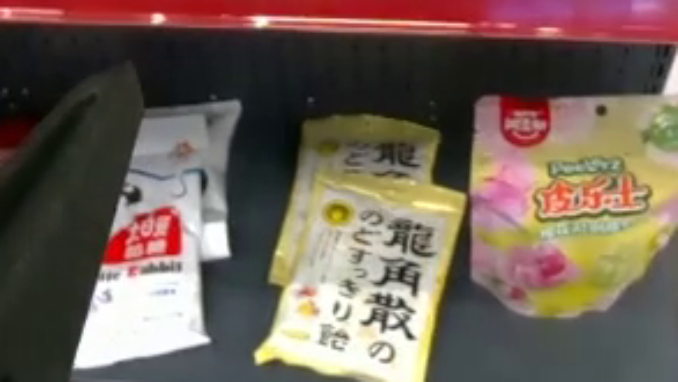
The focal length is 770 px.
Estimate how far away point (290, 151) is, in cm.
75.8
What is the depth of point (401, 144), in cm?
73.6
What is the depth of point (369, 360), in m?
0.587
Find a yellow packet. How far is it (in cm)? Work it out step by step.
Position in the image: (359, 299)
Opposite edges: (296, 262), (440, 296)
Apparent size = √((440 − 296)² + (296 − 262)²) = 148 px
Actual size ≈ 12.2 cm
Depth = focal length × actual size ÷ apparent size = 770 × 12.2 ÷ 148 = 63.5 cm
